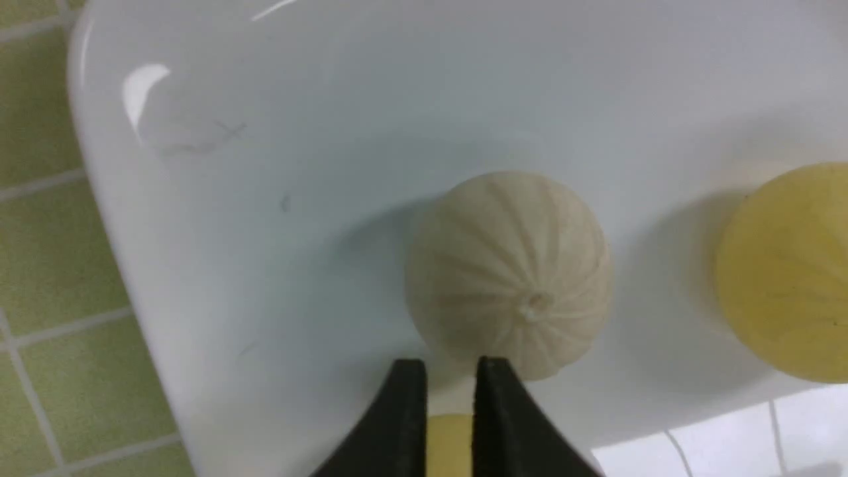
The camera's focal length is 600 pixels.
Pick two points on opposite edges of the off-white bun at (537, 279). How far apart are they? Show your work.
Physical span: about 5.0 cm
Opposite edges: (412, 238), (609, 303)
Span in the image = sqrt((609 - 412)^2 + (303 - 238)^2) = 207 px
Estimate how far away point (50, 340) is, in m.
0.171
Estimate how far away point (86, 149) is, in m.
0.140
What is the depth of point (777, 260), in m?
0.143
